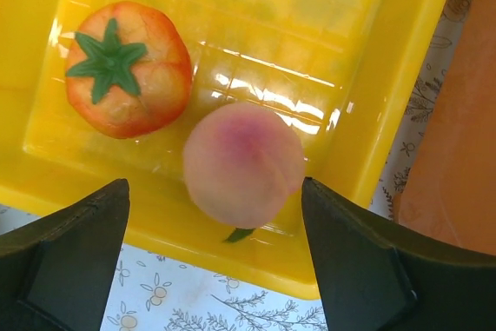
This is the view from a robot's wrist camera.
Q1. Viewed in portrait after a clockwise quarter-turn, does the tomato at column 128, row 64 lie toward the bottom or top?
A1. Top.

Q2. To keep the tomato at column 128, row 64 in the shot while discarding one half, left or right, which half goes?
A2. Right.

